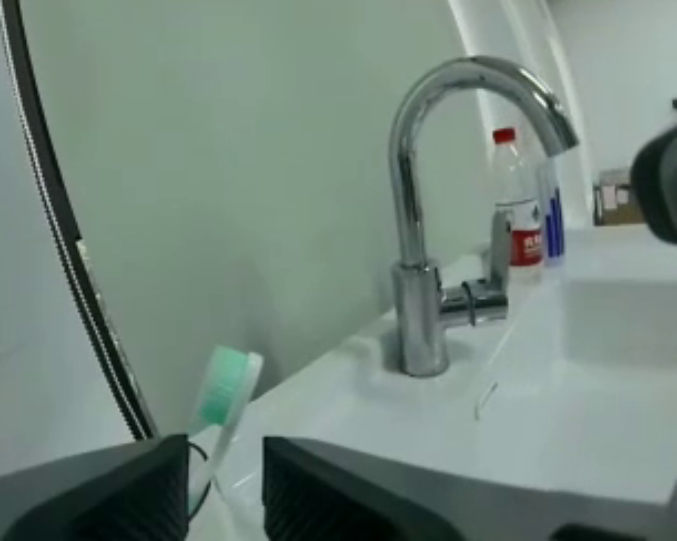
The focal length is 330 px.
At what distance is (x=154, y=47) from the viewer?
35.5 cm

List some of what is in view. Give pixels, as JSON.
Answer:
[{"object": "green-headed toothbrush", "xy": [225, 382]}]

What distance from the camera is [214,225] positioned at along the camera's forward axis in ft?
1.389

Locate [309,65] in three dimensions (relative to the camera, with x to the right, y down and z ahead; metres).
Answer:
(-0.035, -0.380, 0.574)

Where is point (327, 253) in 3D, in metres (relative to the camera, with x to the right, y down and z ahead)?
(-0.018, -0.029, 0.588)

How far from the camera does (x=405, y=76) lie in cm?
83.7

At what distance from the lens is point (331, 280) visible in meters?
0.597

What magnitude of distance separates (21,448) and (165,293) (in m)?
0.254

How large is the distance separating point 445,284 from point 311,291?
0.678ft

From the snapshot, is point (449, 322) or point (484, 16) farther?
point (484, 16)

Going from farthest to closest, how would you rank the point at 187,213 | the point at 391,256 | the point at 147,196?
the point at 391,256, the point at 187,213, the point at 147,196

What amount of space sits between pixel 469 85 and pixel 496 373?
25.9cm

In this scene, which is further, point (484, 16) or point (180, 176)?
point (484, 16)

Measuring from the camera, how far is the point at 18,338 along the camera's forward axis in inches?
5.42

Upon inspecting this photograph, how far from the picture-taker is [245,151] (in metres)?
0.463

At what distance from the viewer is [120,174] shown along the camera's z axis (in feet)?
1.074

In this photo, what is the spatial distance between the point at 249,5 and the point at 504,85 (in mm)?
497

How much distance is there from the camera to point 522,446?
9.92 inches
